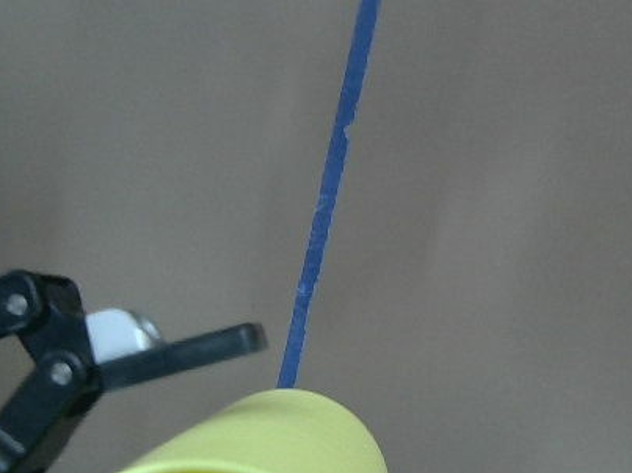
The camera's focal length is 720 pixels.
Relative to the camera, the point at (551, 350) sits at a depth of 12 inches.
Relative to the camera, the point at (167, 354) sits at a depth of 7 inches.
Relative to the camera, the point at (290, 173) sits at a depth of 14 inches.
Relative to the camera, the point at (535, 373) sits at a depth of 12 inches.
